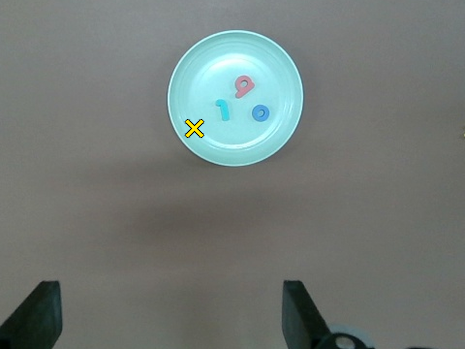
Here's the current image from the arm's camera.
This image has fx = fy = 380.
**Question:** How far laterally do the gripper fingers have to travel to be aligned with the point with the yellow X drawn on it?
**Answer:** 0.006 meters right

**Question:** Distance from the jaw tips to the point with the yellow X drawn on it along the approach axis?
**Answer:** 0.410 meters

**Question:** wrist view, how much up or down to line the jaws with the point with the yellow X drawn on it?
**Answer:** 0.054 meters up

